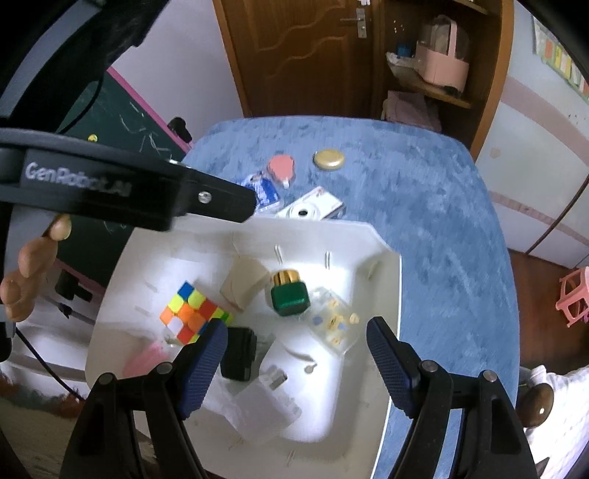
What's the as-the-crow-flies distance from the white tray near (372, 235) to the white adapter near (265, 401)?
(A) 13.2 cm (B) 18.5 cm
B
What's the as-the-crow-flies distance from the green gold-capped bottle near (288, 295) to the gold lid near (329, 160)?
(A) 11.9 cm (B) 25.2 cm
B
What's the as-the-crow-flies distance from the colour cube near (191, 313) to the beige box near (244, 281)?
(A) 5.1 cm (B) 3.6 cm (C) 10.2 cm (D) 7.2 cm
D
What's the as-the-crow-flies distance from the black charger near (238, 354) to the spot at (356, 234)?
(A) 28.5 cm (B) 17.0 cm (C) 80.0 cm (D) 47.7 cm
B
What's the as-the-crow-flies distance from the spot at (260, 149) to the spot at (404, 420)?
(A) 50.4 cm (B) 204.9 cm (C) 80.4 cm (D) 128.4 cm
A
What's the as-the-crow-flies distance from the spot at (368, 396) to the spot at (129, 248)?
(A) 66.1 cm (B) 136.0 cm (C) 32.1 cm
C
